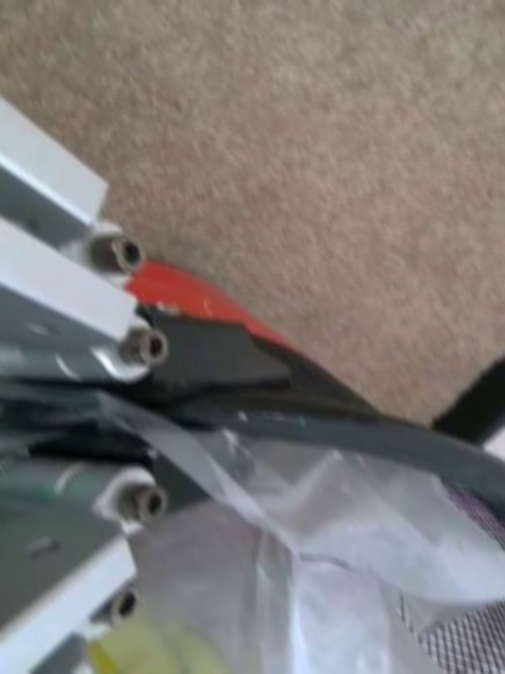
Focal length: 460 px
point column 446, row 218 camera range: 0.37 m.
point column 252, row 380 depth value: 0.12 m.
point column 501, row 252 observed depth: 0.39 m.
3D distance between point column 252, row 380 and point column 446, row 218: 0.30 m.
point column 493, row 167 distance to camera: 0.36 m.
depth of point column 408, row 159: 0.34 m.
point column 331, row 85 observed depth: 0.32 m.
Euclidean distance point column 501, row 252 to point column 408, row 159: 0.10 m.
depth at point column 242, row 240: 0.35 m.
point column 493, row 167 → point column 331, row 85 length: 0.11 m.
